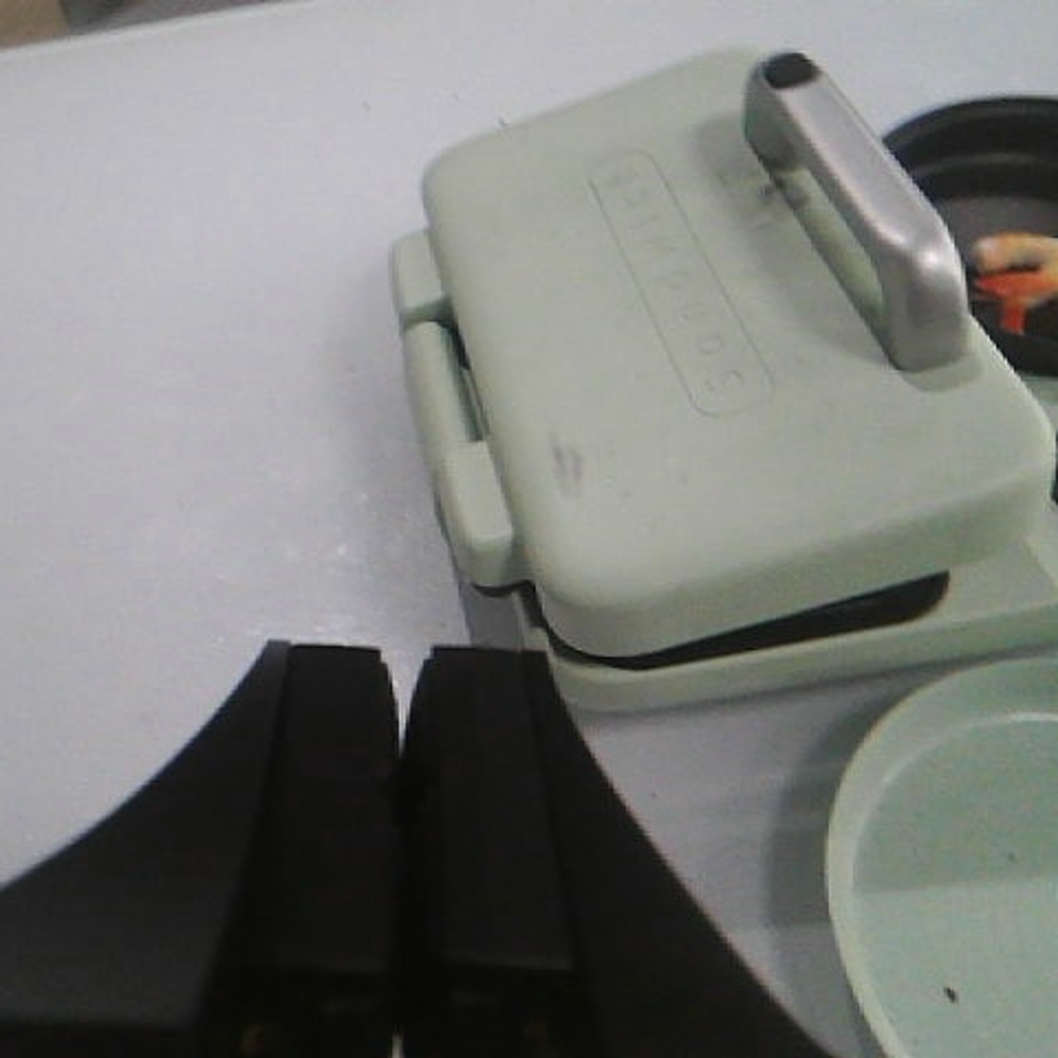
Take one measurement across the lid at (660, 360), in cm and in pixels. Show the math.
True size ~ 16.3 cm
Opposite edges: (478, 414), (963, 273)
Size in pixels = sqrt((963 - 478)**2 + (414 - 273)**2) = 505 px
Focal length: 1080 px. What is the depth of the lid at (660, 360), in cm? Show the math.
Depth = focal length * true size / size in pixels = 1080 * 16.3 / 505 = 34.9 cm
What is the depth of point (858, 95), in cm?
65.2
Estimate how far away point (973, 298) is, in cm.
45.6
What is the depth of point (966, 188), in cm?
50.4
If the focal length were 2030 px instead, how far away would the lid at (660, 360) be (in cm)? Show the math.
Depth = focal length * true size / size in pixels = 2030 * 16.3 / 505 = 65.5 cm
